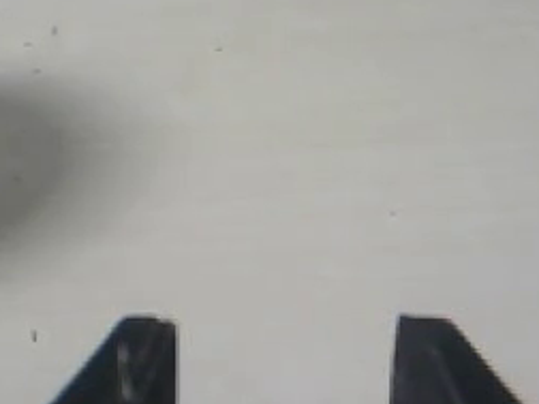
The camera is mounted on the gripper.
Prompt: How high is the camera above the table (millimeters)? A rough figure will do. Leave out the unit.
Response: 268

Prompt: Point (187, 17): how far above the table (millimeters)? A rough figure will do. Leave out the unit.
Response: 0

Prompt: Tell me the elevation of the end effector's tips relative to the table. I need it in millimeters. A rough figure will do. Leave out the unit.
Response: 173

